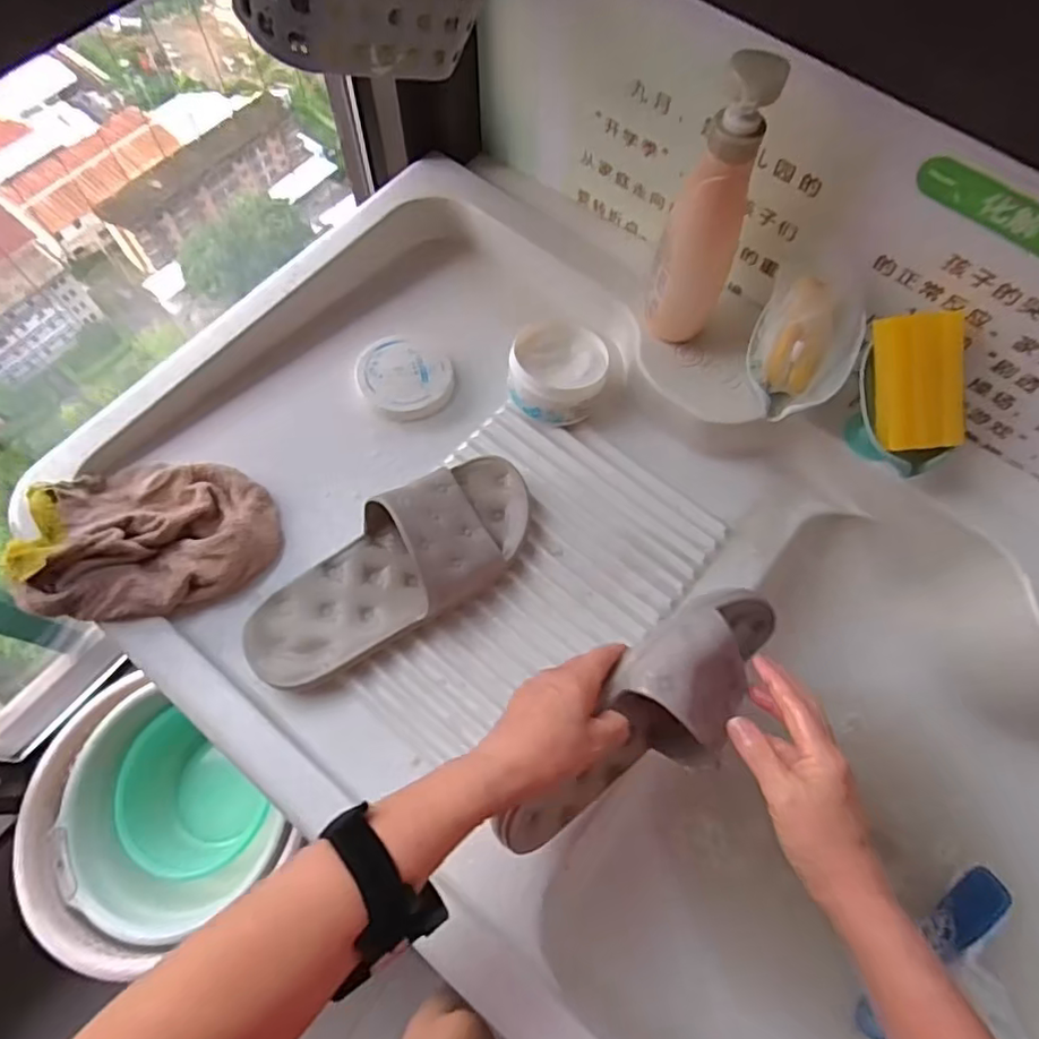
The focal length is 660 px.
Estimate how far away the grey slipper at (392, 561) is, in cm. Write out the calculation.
Edge pixels: (244, 646), (528, 490)
Physical size parallel to the image plane ~ 26.4 cm
Size in pixels = sqrt((528 - 244)**2 + (646 - 490)**2) = 324 px
Distance from the camera = focal length * physical size / size in pixels = 660 * 26.4 / 324 = 53.8 cm
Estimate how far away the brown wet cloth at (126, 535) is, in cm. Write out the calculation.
Edge pixels: (3, 559), (283, 533)
Physical size parallel to the image plane ~ 23.9 cm
Size in pixels = sqrt((283 - 3)**2 + (559 - 533)**2) = 281 px
Distance from the camera = focal length * physical size / size in pixels = 660 * 23.9 / 281 = 56.1 cm
